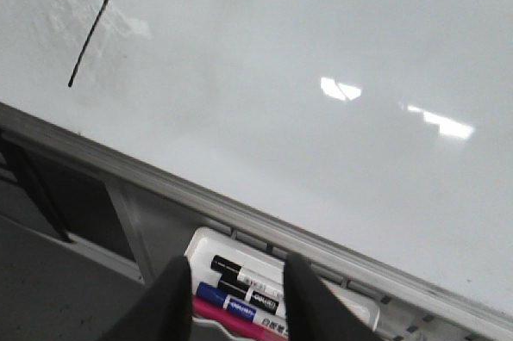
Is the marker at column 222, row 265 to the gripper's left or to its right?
left
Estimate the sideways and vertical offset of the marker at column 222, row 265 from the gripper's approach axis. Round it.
1 inch left; 7 inches down
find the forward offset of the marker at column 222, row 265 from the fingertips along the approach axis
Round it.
~11 inches
